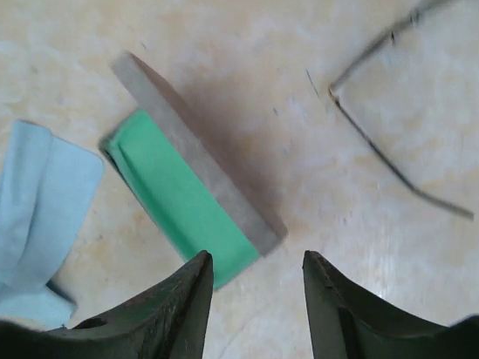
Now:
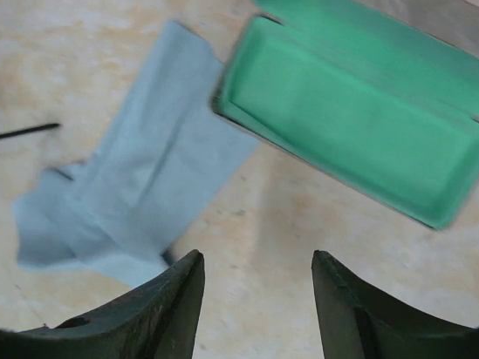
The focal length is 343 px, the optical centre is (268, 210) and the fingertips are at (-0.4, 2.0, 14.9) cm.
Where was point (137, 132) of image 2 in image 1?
[11, 203]
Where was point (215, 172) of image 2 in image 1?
[74, 214]
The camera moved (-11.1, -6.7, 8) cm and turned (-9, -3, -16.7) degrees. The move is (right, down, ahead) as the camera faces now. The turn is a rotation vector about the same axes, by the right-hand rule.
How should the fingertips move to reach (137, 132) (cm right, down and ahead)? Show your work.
Match in image 1: (11, 203)
Lens distortion: small
Corrected for the turn = (11, 203) rotated by (9, 3, 16.7) degrees = (51, 79)
Parallax in x = 51 − 137 = -86 px
Pixels from centre = 51 − 268 = -217 px
Depth = (focal length × move right − pixels from centre × move ahead) ÷ parallax = (343 × (-11.1) − (-217) × 8) ÷ (-86) = (-3807.3 − (-1736)) ÷ (-86) = -2071.3 ÷ (-86) = 24.1 cm
Right of the camera = (x − centre x) × depth ÷ focal length = (137 − 268) × 24.1 ÷ 343 = -9.2 cm
Down from the camera = (y − centre y) × depth ÷ focal length = (132 − 210) × 24.1 ÷ 343 = -5.5 cm
From the fingertips = (right, down, depth) − fingertips = (-9.2, -5.5, 24.1) − (-0.4, 2.0, 14.9) = (-8.8, -7.5, 9.2) cm
Would the fingertips close on that exact spot? no
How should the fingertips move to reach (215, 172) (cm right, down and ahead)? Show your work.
Match in image 1: (74, 214)
Lens distortion: small
Corrected for the turn = (74, 214) rotated by (9, 3, 16.7) degrees = (107, 108)
Parallax in x = 107 − 215 = -108 px
Pixels from centre = 107 − 268 = -161 px
Depth = (focal length × move right − pixels from centre × move ahead) ÷ parallax = (343 × (-11.1) − (-161) × 8) ÷ (-108) = (-3807.3 − (-1288)) ÷ (-108) = -2519.3 ÷ (-108) = 23.3 cm
Right of the camera = (x − centre x) × depth ÷ focal length = (215 − 268) × 23.3 ÷ 343 = -3.6 cm
Down from the camera = (y − centre y) × depth ÷ focal length = (172 − 210) × 23.3 ÷ 343 = -2.6 cm
From the fingertips = (right, down, depth) − fingertips = (-3.6, -2.6, 23.3) − (-0.4, 2.0, 14.9) = (-3.2, -4.6, 8.4) cm
Would the fingertips close on that exact spot? no
